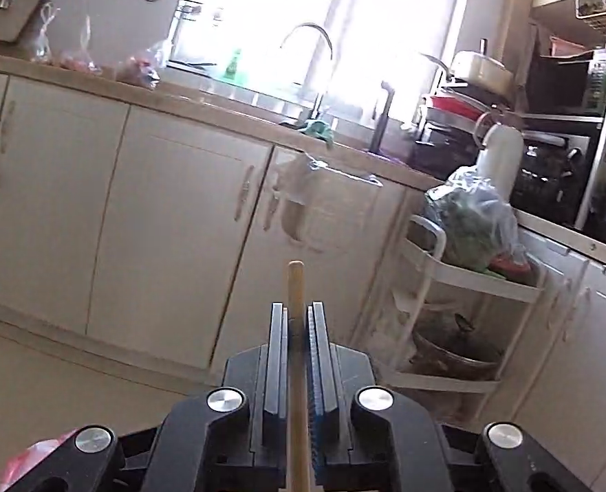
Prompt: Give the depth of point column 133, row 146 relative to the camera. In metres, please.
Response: 0.962 metres.

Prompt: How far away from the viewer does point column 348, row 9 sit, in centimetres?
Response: 150.2 centimetres.

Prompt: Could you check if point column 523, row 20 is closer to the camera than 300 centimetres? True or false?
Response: True.

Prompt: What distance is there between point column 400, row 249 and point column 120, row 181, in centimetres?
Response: 73.4 centimetres.

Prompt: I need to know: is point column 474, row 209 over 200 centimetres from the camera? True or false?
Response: False.

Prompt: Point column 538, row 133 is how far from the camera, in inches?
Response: 50.7 inches.

